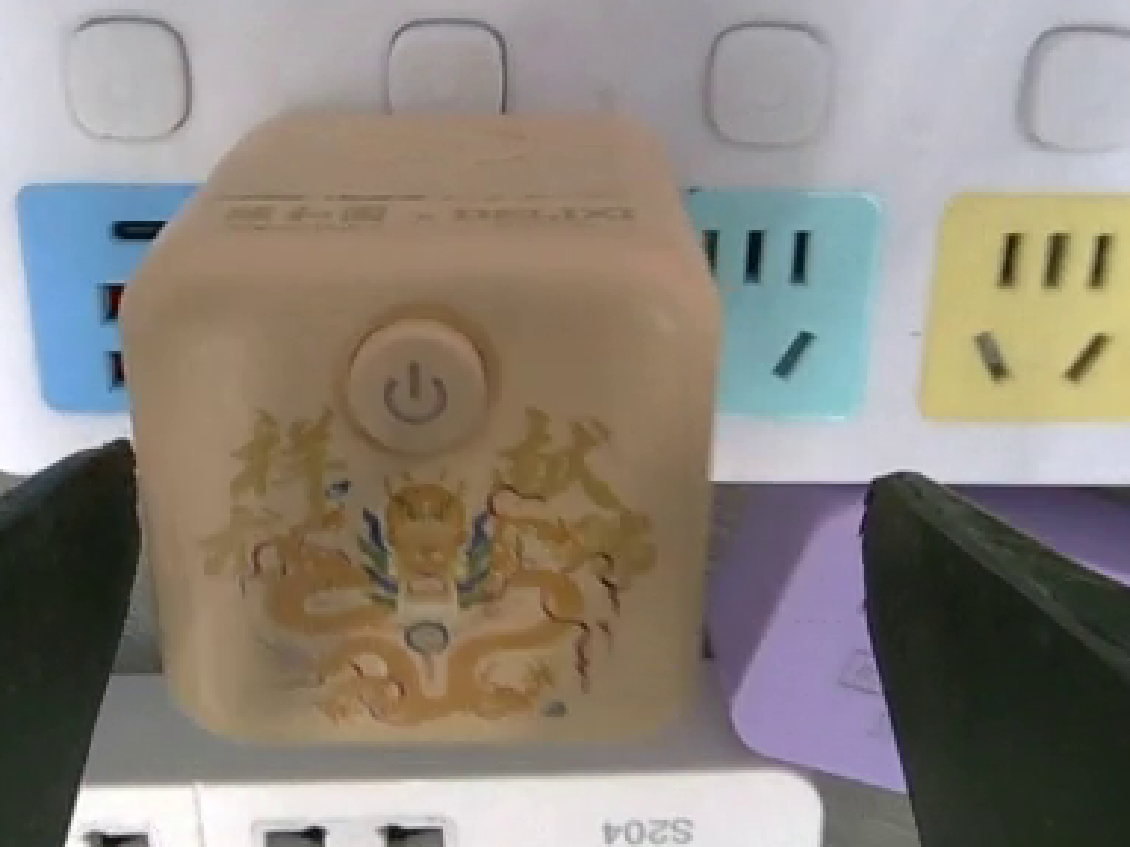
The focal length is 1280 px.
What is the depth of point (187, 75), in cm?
16.6
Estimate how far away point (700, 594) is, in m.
0.13
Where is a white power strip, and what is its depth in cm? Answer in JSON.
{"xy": [1093, 75], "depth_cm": 16.5}
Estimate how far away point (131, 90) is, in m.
0.17
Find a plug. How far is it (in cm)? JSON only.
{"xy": [420, 429], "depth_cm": 11.8}
